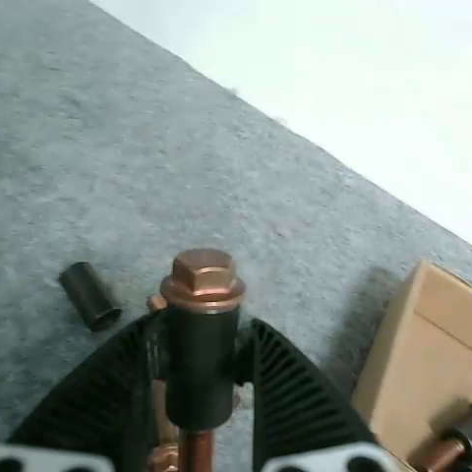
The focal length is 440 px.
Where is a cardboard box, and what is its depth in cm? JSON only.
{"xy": [448, 349], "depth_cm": 30.5}
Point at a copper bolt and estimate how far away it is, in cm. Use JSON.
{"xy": [202, 284], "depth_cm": 10.8}
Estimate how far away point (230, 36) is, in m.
0.466
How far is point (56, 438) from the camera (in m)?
0.077
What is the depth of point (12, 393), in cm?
18.8
